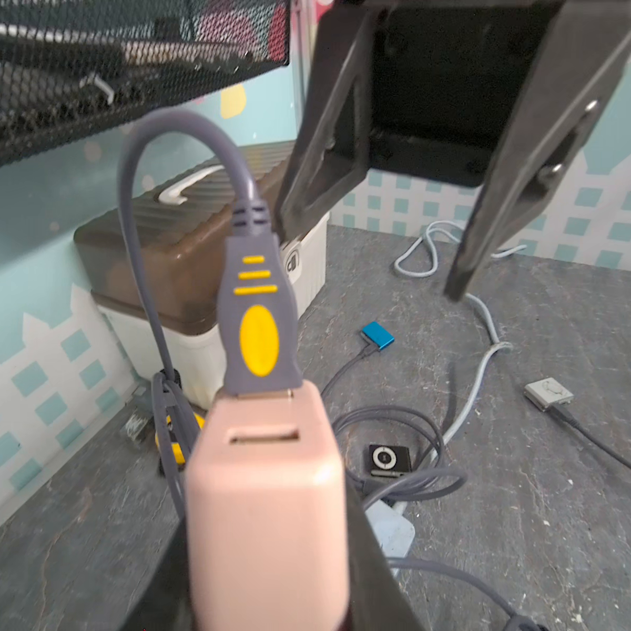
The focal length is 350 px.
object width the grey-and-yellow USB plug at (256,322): 17 mm
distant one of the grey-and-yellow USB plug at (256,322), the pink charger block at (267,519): the grey-and-yellow USB plug
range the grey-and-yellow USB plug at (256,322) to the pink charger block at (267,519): 36 mm
